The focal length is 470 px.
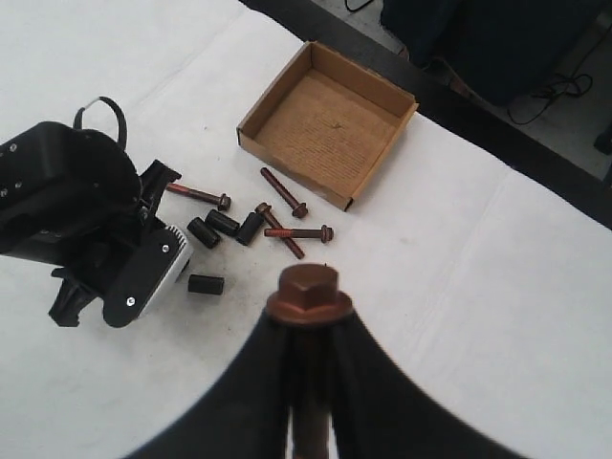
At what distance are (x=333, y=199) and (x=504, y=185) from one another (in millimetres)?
211

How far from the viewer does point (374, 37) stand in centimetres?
155.7

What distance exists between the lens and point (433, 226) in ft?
1.75

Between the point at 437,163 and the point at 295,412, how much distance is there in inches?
19.42

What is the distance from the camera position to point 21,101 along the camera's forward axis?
0.55 metres

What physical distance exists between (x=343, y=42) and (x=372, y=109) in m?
0.11

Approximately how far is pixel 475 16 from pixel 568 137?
22.65 inches

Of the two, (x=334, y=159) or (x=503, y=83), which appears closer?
(x=334, y=159)

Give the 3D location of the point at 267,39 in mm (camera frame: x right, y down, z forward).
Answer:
(-52, -218, 609)

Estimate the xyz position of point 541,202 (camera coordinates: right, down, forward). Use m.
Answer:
(0.277, -0.007, 0.558)

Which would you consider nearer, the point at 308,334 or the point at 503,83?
the point at 308,334

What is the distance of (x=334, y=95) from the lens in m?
0.58

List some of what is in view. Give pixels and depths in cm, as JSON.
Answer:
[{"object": "rusty hex bolt", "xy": [308, 292], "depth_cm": 10.4}, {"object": "box", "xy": [330, 125], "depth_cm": 56.9}]

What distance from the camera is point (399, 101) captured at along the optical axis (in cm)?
56.1

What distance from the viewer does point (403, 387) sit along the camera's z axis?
0.08 metres

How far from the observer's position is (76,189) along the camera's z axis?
0.948 feet

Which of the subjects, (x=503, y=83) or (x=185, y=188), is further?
(x=503, y=83)

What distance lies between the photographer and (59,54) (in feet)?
1.88
